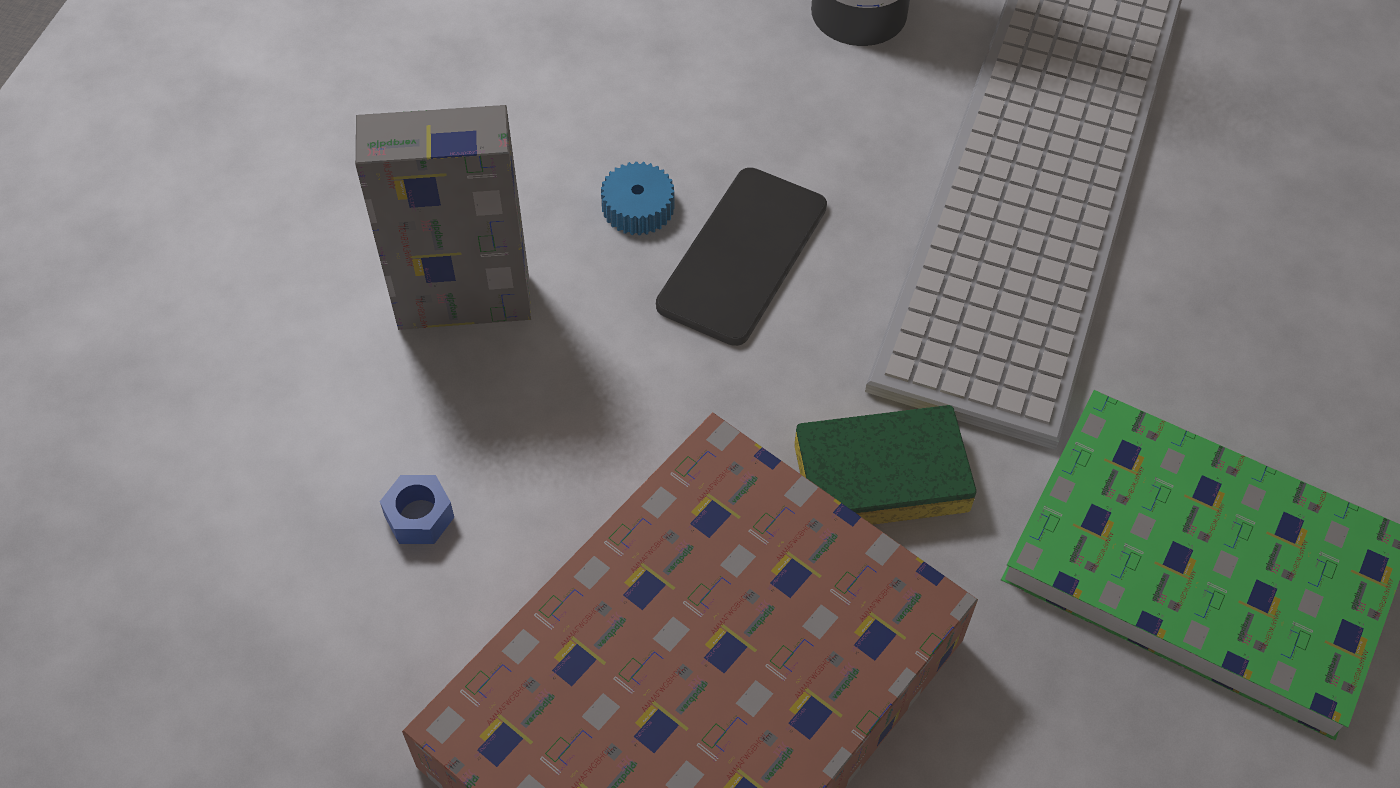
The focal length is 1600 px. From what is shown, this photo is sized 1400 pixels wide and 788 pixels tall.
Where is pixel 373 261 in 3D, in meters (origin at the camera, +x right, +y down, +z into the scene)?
(-0.229, -0.093, 1.122)

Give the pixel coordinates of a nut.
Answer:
[412, 493]

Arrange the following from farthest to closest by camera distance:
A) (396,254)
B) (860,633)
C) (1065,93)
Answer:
(1065,93) > (396,254) > (860,633)

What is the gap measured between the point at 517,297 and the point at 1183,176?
0.50m

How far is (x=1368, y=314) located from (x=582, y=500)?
559 millimetres

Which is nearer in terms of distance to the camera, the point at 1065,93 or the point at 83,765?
the point at 83,765

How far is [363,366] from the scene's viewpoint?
1075mm

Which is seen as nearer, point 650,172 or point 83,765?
point 83,765

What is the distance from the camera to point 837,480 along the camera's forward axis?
100.3cm

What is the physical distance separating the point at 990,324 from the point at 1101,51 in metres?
0.28

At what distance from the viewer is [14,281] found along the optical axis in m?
1.11

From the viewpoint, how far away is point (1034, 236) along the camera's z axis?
3.673 ft

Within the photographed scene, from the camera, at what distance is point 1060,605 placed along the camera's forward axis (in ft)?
3.23

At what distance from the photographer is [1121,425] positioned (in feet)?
3.38

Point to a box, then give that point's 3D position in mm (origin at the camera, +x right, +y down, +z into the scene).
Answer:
[702,642], at (1, 141, 905)

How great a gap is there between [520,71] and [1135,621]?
0.61m

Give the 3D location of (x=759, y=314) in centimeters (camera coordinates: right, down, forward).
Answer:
(4.1, -5.4, 109.3)

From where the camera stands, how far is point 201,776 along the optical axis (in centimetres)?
92.2

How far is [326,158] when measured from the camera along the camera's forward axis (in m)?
1.17
